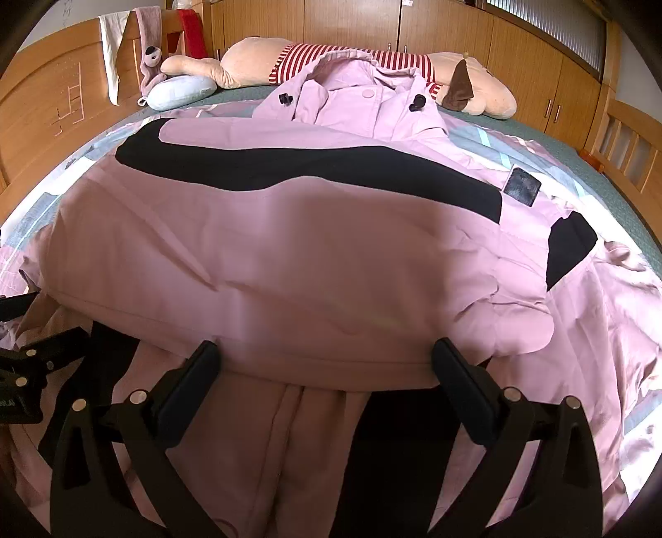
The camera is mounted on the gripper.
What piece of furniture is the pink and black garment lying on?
A bed
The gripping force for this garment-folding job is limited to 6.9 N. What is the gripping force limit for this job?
6.9 N
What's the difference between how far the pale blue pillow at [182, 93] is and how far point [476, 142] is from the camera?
The pale blue pillow at [182, 93] is farther by 20.4cm.
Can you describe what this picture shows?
Black gripper fingers are positioned over a pink garment with black stripes spread on a bed, with a plush toy in red and white stripes lying behind it and wooden cabinets in the background.
